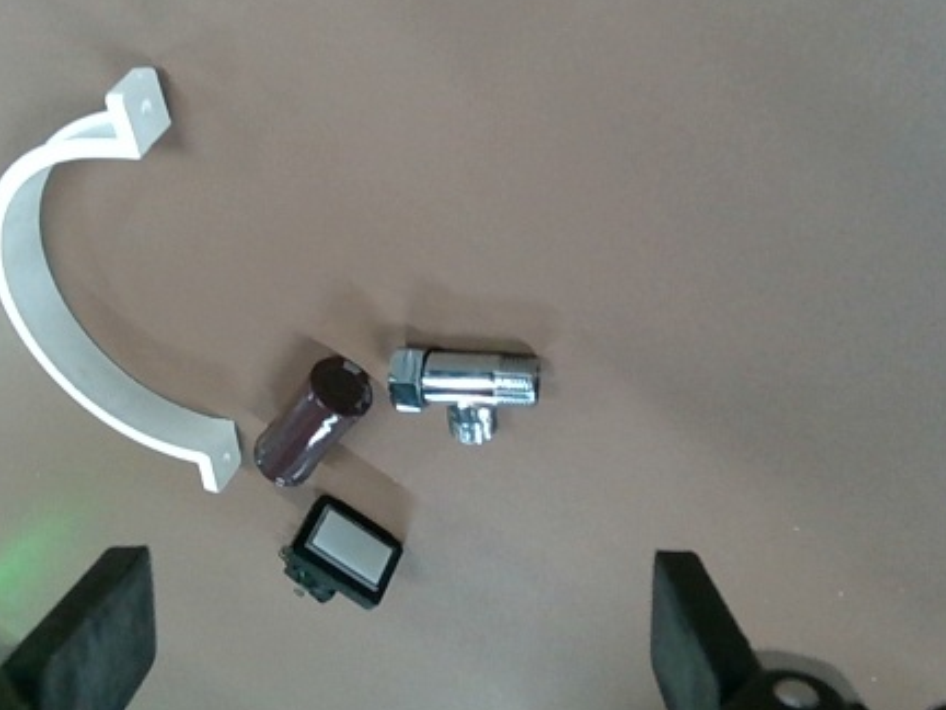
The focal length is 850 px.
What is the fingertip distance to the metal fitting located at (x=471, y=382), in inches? Roughly 6.5 in
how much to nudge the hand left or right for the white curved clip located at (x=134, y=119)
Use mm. Left by 104 mm
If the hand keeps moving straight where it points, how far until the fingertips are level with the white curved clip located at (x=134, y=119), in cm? Roughly 14.5 cm
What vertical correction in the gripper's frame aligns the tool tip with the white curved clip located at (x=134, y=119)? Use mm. Up by 106 mm
